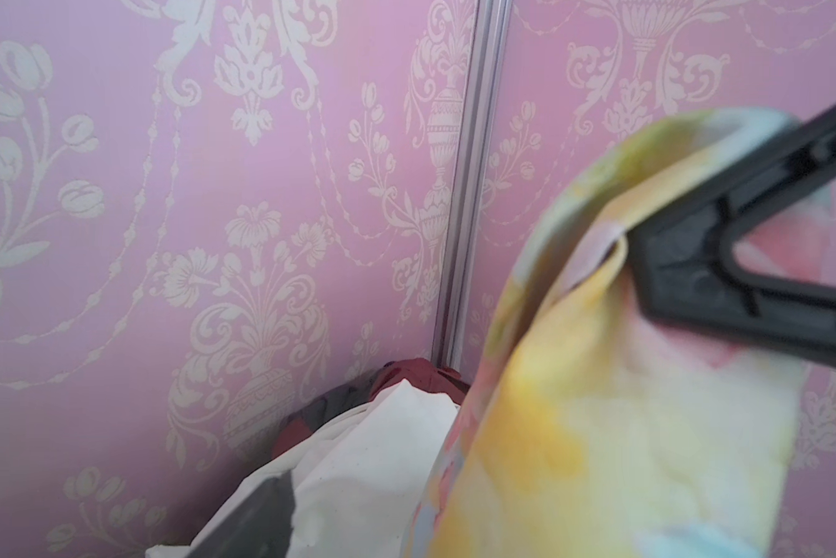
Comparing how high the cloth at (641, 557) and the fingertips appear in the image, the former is lower.
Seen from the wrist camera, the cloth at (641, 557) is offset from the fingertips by 0.9in to the right.
